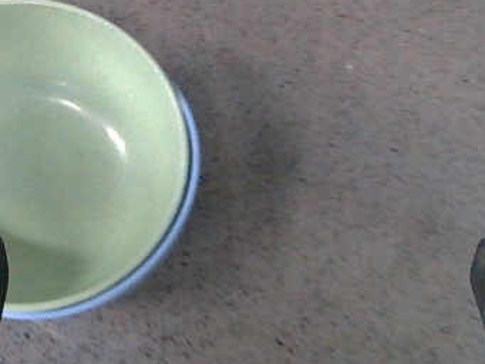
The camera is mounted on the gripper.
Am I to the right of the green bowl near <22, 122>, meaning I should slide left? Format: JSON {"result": true}
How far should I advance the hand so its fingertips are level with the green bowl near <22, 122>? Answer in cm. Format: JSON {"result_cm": 17.5}
